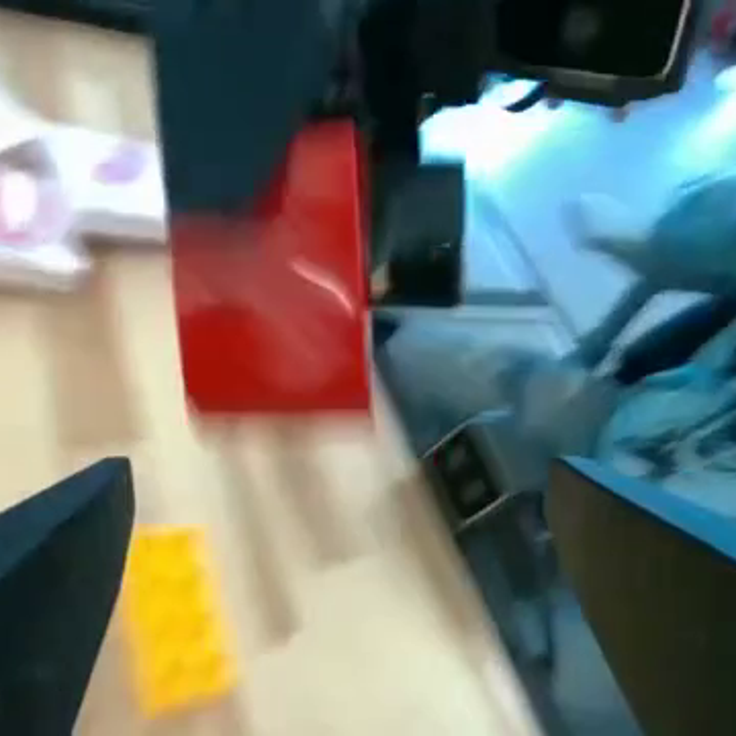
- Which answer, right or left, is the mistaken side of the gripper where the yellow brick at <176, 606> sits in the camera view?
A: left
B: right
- B
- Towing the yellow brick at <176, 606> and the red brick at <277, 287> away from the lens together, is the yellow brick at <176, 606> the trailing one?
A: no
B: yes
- A
